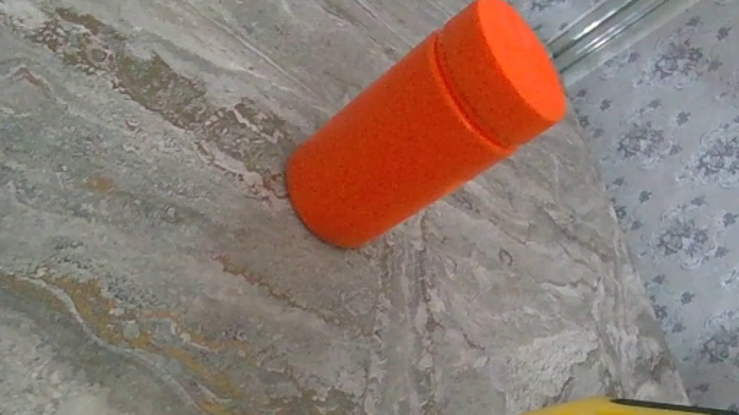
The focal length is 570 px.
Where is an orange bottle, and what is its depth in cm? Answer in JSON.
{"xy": [476, 91], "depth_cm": 18.4}
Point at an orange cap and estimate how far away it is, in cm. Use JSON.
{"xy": [499, 71], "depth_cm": 17.8}
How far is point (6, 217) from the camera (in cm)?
15.9
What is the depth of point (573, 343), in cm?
38.2
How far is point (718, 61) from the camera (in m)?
0.56
